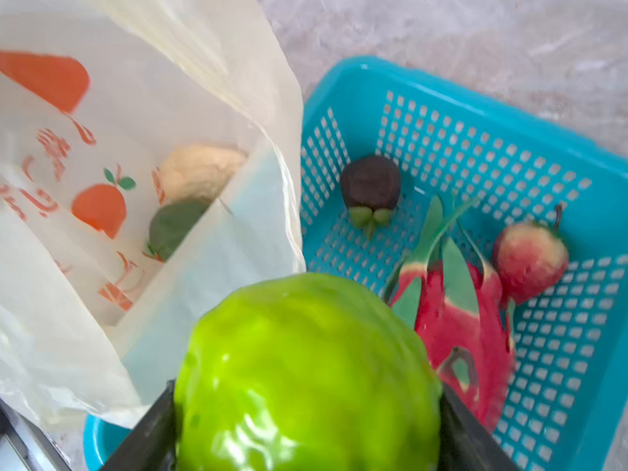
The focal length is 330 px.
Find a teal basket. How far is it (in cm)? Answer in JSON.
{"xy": [467, 139], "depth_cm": 26.5}
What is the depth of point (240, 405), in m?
0.063
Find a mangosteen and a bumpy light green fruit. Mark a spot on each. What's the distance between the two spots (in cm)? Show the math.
Mangosteen: pixel (369, 184), depth ≈ 29.9 cm
Bumpy light green fruit: pixel (306, 356), depth ≈ 6.5 cm
Offset in the image plane ≈ 6.7 cm
Depth offset = 29.9 − 6.5 = 23.4 cm
Straight-line distance = √(offset in the image plane² + depth offset²) = √(6.7² + 23.4²) = 24.3 cm
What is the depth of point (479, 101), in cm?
24.6
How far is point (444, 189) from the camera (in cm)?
32.0
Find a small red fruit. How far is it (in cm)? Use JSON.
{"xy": [530, 260], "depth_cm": 25.0}
